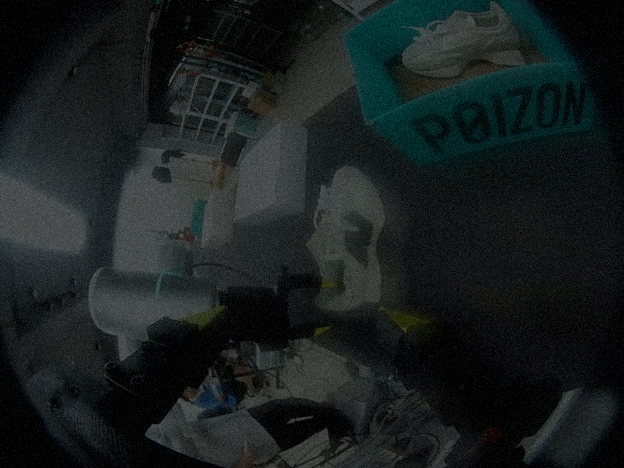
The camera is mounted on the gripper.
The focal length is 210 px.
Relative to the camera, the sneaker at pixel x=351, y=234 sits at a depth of 36.7 cm.
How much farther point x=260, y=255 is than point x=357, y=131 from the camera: 37.9 cm.
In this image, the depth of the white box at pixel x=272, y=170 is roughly 57.5 cm.
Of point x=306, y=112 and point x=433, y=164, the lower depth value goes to point x=433, y=164.
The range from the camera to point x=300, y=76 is 232.6 cm.
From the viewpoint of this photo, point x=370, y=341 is 37.1 cm away.
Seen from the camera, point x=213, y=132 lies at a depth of 433.0 cm.
